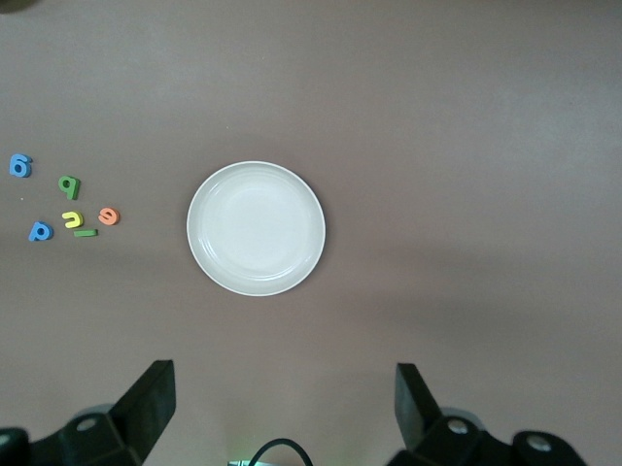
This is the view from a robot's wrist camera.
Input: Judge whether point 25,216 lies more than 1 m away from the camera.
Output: No.
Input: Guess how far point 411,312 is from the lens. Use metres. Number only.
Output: 0.59
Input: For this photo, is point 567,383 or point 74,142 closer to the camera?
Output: point 74,142
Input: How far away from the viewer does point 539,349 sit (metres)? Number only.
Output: 0.61
